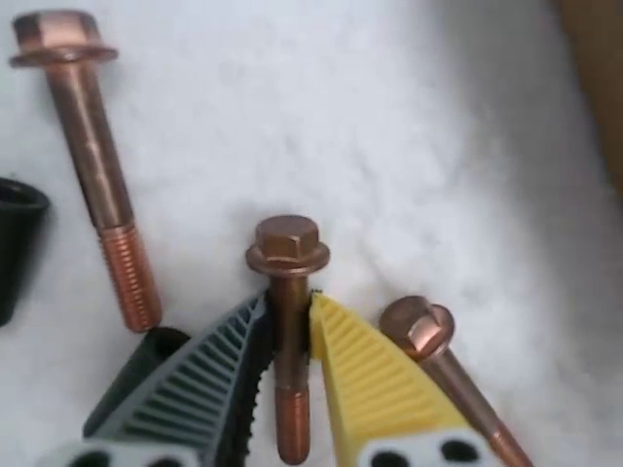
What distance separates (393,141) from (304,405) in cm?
7.3

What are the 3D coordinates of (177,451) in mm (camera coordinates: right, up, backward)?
(-22, -36, -73)

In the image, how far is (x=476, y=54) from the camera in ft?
0.333

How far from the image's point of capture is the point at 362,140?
106mm

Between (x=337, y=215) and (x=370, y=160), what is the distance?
1.6 cm

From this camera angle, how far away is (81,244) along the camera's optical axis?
112 mm

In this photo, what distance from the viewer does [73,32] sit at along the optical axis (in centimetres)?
8.6

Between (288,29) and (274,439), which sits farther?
(274,439)

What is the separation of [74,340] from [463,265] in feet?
0.345

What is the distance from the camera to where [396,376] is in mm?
90

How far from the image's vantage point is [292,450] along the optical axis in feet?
0.408

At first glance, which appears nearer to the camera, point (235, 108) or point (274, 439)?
point (235, 108)

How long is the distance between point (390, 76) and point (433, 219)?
0.036 meters

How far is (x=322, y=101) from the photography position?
10.4 centimetres

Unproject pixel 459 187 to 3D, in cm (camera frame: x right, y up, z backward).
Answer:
(3.7, 1.2, -10.9)

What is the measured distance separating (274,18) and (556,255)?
9.1 centimetres

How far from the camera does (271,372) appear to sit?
122mm

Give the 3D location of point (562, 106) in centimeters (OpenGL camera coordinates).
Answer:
(5.9, 3.1, -10.5)

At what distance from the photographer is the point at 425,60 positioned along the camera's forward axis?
10.2 cm

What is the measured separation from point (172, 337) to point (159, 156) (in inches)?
1.80
